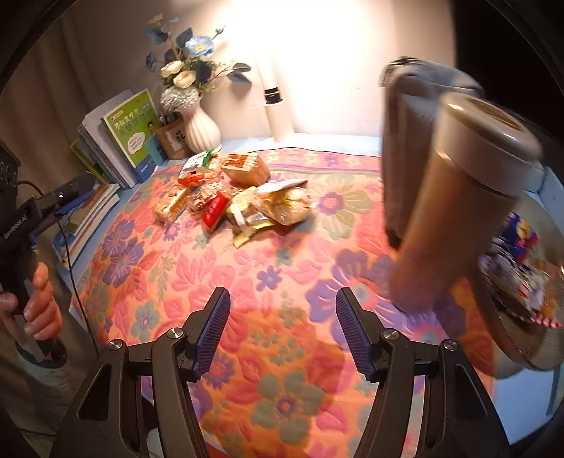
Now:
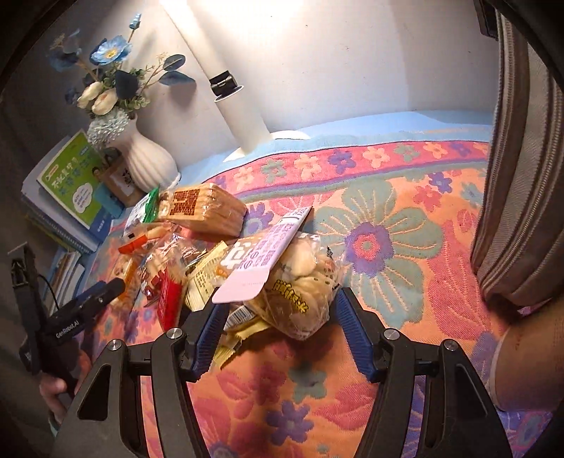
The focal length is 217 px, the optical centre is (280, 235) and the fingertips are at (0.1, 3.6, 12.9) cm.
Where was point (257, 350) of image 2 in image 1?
[260, 240]
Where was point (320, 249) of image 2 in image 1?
[304, 194]
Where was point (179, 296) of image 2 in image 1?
[223, 207]
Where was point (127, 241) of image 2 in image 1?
[188, 176]
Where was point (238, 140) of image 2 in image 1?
[272, 132]
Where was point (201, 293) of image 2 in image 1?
[239, 205]
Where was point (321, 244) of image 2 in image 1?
[306, 193]
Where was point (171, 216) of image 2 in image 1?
[225, 166]
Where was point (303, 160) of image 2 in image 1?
[309, 155]
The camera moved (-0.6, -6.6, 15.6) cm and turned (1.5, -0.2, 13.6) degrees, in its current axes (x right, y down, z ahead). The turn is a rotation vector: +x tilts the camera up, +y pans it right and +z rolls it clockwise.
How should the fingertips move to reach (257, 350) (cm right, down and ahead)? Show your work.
Same point in image 1: (260, 240)
Lens distortion: too large to triangulate
Depth by eye ~ 14.6 cm
Right of the camera ~ -1.7 cm
Down from the camera ~ 8.7 cm
From the fingertips = (right, down, depth) - fingertips = (-1.7, 8.7, 14.6) - (0.1, 3.6, 12.9) = (-1.8, 5.1, 1.7) cm
Would the fingertips close on that exact spot? no
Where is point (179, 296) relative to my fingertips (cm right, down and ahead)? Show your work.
Same point in image 1: (223, 207)
Lens distortion: too large to triangulate
Depth by eye ~ 16.1 cm
Right of the camera ~ -8.3 cm
Down from the camera ~ 5.0 cm
From the fingertips = (right, down, depth) - fingertips = (-8.3, 5.0, 16.1) - (0.1, 3.6, 12.9) = (-8.4, 1.4, 3.2) cm
Would the fingertips close on that exact spot? no
